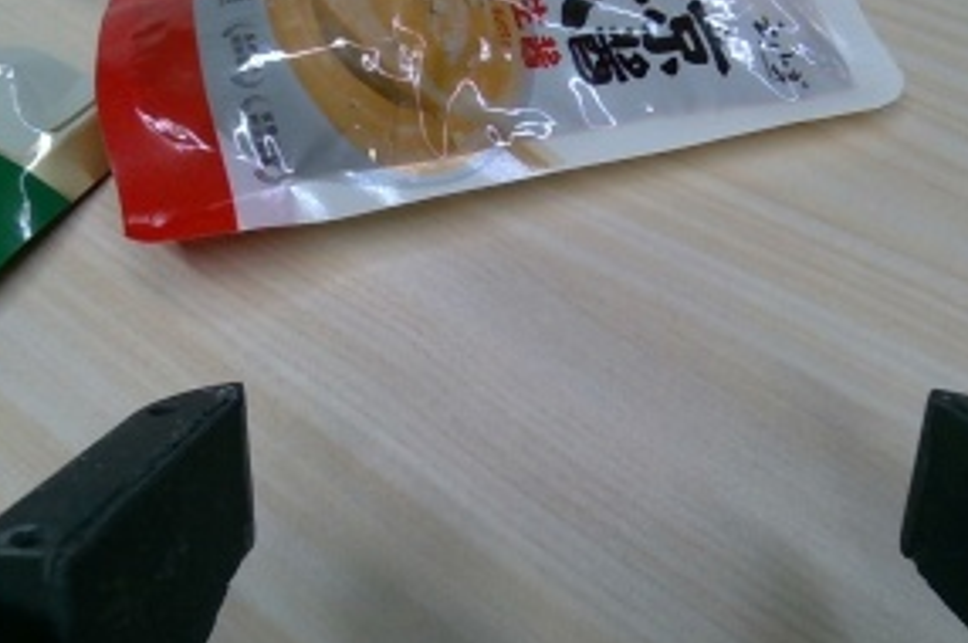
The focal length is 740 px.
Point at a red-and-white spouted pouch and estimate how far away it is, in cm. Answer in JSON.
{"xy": [333, 86], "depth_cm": 14.3}
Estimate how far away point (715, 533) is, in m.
0.116
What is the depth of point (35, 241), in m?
0.146
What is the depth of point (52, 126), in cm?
15.1
